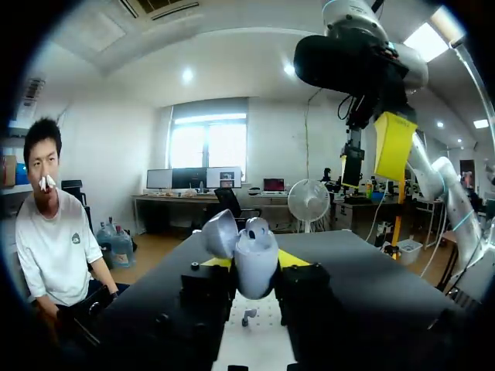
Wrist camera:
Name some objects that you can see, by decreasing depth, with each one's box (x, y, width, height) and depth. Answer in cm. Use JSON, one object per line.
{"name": "computer monitor", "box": [264, 179, 21, 12], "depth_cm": 260.8}
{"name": "computer monitor", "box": [172, 168, 35, 21], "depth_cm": 251.3}
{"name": "computer monitor", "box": [207, 167, 35, 22], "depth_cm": 251.0}
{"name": "computer monitor", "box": [146, 169, 26, 20], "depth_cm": 250.6}
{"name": "long desk", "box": [132, 194, 158, 39], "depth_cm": 246.0}
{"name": "black office chair", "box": [214, 188, 47, 42], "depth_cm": 189.1}
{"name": "long desk", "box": [332, 196, 66, 45], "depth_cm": 129.9}
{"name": "white electric fan", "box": [288, 179, 42, 54], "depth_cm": 106.5}

